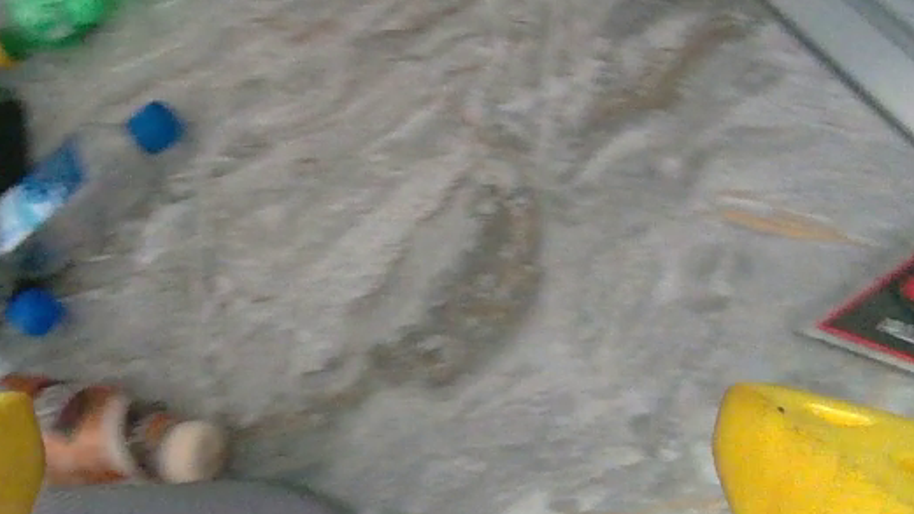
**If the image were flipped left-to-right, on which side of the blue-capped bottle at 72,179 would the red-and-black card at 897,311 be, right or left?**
Left

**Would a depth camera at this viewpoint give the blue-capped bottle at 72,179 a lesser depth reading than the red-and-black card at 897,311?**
No

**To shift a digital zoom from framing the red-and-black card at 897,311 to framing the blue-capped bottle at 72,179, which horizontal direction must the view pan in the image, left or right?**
Left

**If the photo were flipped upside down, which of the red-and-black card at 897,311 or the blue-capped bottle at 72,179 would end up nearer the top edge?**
The red-and-black card

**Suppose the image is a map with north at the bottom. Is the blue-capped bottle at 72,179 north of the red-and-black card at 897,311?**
No

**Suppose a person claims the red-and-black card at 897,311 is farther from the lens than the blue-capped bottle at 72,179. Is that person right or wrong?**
Wrong

